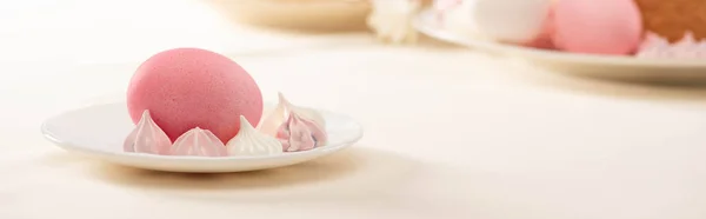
Determine the length of the meringue cookie near (285,114). Answer: Roughly 2.7 centimetres
Not the pixel distance, the real one: how far is the white ceramic plate near (117,126) from the meringue cookie near (285,114)? Answer: Roughly 8.1 centimetres
Give the true size of the white ceramic plate near (117,126) along its longest axis. Answer: Roughly 13.8 centimetres
Depth estimate for the meringue cookie near (285,114), please. Answer: Roughly 79.3 centimetres
Along the viewing direction, how far away is the white ceramic plate near (117,126)? Answer: Roughly 81.7 centimetres
How far does the pink egg in background near (194,93) extend at its longest? Answer: Roughly 5.7 centimetres
In the actual world, the pink meringue near (199,144) is how far from the pink egg in background near (194,93)? Answer: Roughly 2.9 centimetres
